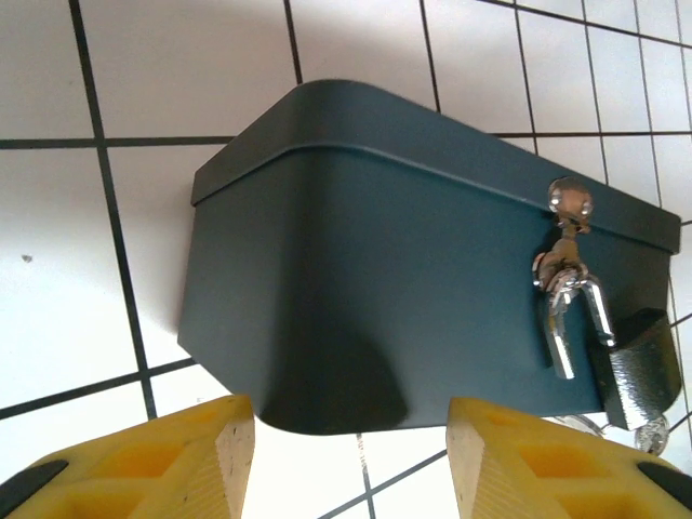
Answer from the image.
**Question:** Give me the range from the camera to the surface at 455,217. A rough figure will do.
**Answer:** About 11 centimetres.

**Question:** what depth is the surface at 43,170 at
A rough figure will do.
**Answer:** About 17 centimetres.

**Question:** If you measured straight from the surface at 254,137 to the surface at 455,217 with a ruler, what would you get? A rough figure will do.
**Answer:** About 6 centimetres.

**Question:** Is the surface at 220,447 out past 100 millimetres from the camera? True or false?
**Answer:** False.

